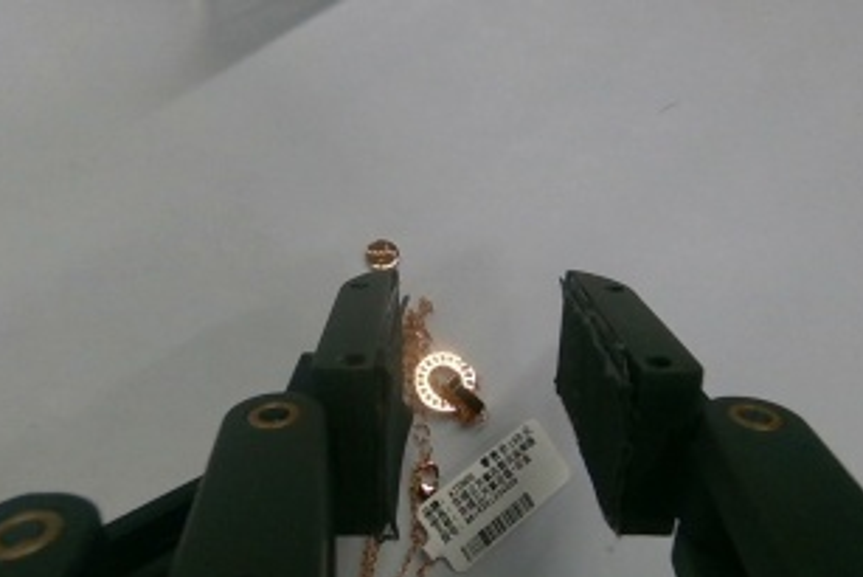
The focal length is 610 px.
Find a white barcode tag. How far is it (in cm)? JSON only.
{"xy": [493, 493], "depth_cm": 11.8}
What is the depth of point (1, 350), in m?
0.109
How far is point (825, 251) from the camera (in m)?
0.155
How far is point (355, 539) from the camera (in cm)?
11.1
